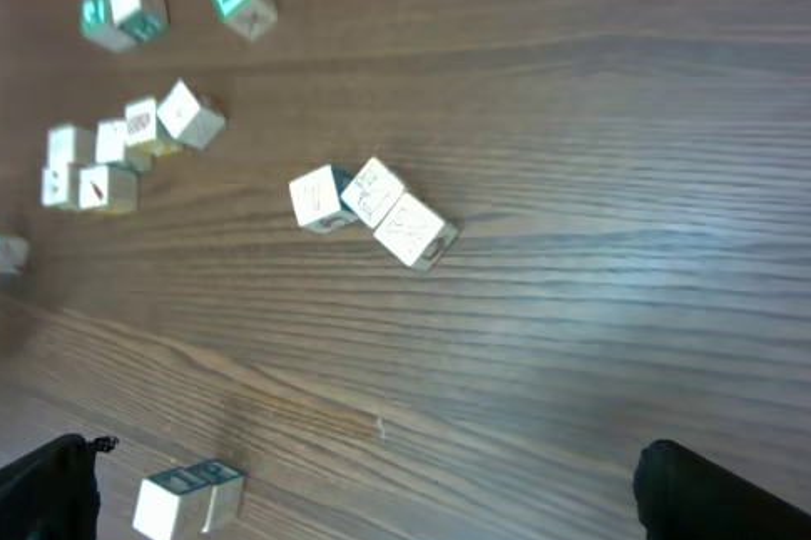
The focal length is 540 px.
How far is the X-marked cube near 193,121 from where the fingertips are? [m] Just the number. 0.340
